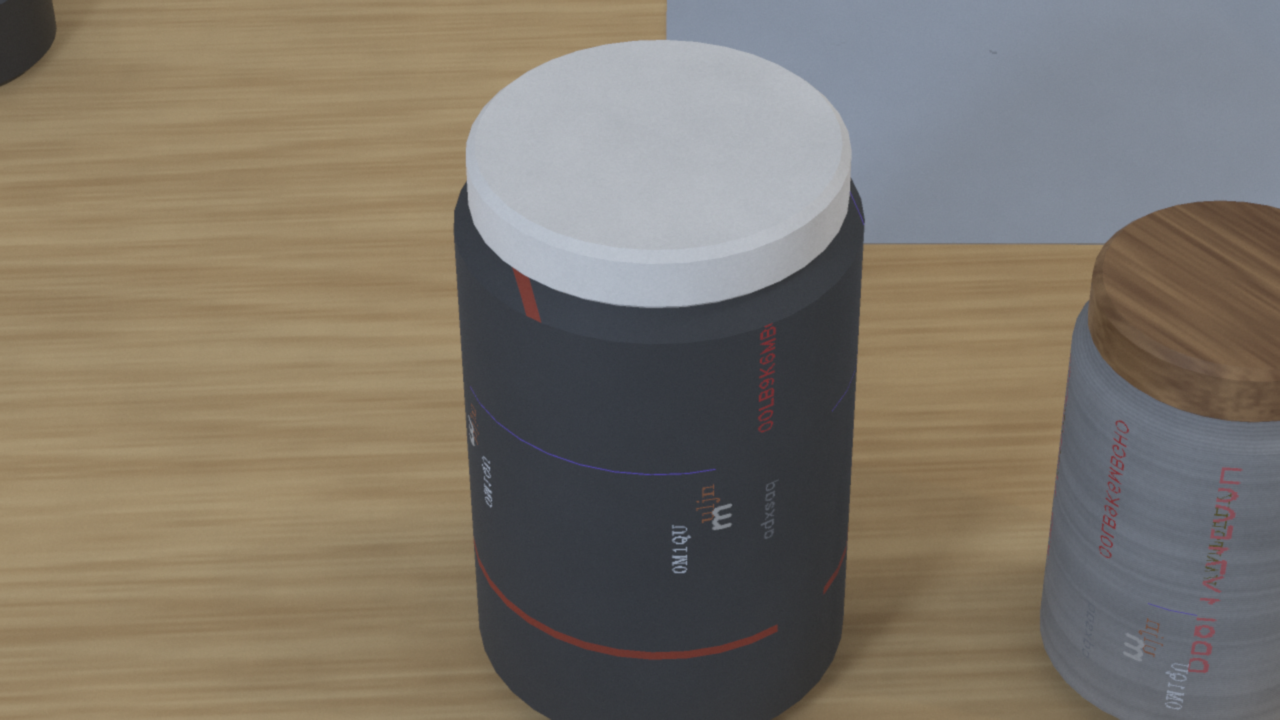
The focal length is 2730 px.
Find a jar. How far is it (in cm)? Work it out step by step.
Location: (659, 381)
Edge pixels: (463, 379), (855, 379)
Size in the image = 855 - 463 = 392 px
Actual size ≈ 8.7 cm
Depth = focal length · actual size / size in the image = 2730 · 8.7 / 392 = 60.6 cm
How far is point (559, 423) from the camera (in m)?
0.58
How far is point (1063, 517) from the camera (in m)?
0.63
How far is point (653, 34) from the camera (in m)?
0.89
